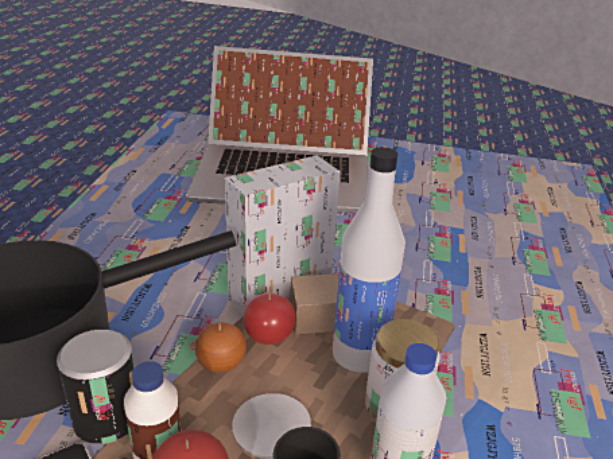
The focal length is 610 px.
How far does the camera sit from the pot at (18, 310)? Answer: Roughly 873 mm.
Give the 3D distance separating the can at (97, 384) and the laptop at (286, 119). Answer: Straight line: 805 mm.
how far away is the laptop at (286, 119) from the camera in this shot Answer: The depth is 1329 mm.
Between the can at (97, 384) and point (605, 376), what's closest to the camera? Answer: The can at (97, 384) is nearer.
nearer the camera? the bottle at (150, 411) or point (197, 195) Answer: The bottle at (150, 411) is in front.
